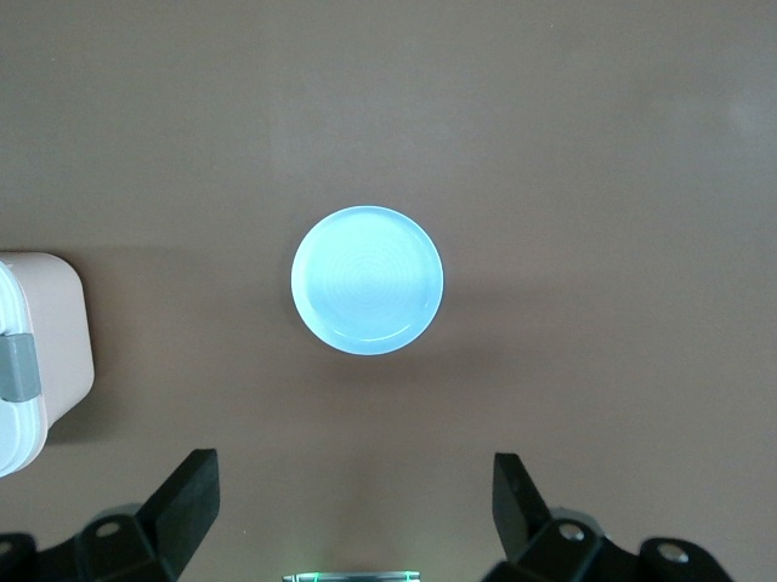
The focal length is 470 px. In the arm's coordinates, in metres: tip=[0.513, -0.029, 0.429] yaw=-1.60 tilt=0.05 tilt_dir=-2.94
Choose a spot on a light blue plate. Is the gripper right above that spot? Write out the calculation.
Light blue plate: at (368, 267)
Where the gripper would land: (375, 283)
Gap right in the picture ~ -0.008 m
Gap up in the picture ~ 0.021 m
Picture right, in the arm's axes = (cos(yaw), sin(yaw)) = (cos(-1.60), sin(-1.60)) = (-0.029, -1.000)
Picture up, in the arm's axes = (-sin(yaw), cos(yaw)) = (1.000, -0.029)
Move = gap right * picture right + gap up * picture up = -0.008 * (-0.029, -1.000) + 0.021 * (1.000, -0.029) = (0.021, 0.007) m
Goal = tip + move = (0.513, -0.029) + (0.021, 0.007) = (0.534, -0.022) m
Length of the move = sqrt(0.021**2 + 0.007**2) = 0.022 m
Lined up (within 0.02 m)? 0.022 >= 0.02, so no
